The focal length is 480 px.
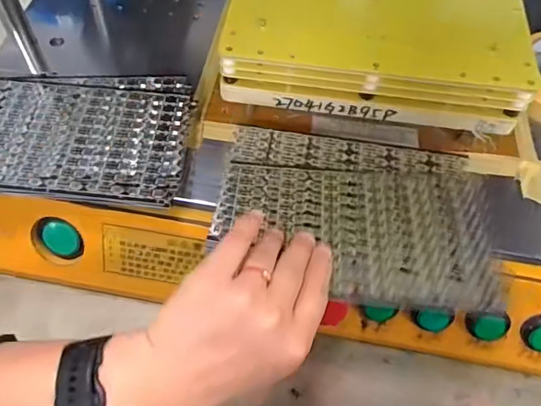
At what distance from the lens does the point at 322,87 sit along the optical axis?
40.1 cm

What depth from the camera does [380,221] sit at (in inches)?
13.94

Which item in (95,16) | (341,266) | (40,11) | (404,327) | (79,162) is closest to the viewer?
(341,266)

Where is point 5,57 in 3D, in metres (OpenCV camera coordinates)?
(-0.281, -0.154, 0.495)

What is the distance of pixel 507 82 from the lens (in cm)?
37.5

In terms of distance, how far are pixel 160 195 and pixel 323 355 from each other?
0.200 m

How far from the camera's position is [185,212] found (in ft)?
1.287

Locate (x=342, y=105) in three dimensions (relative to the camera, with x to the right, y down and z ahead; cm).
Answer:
(5.9, -8.1, 40.9)

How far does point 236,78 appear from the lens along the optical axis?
1.315 ft

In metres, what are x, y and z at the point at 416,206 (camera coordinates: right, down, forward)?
(0.108, 0.003, 0.366)

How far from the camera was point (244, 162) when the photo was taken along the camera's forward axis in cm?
38.9

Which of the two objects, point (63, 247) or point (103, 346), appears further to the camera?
point (63, 247)

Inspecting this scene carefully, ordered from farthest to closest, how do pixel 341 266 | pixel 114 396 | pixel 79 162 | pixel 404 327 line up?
1. pixel 404 327
2. pixel 79 162
3. pixel 341 266
4. pixel 114 396

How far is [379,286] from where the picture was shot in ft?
1.043

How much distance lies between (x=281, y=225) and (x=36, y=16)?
1.421 ft

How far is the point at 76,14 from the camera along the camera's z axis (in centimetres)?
62.6

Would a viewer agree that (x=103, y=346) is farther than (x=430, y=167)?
No

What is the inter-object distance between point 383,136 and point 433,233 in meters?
0.126

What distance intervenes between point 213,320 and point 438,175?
232 millimetres

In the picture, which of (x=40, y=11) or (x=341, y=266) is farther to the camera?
(x=40, y=11)

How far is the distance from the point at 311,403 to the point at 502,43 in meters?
0.329

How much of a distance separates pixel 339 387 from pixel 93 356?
0.235 metres

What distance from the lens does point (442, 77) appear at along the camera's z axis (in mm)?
378
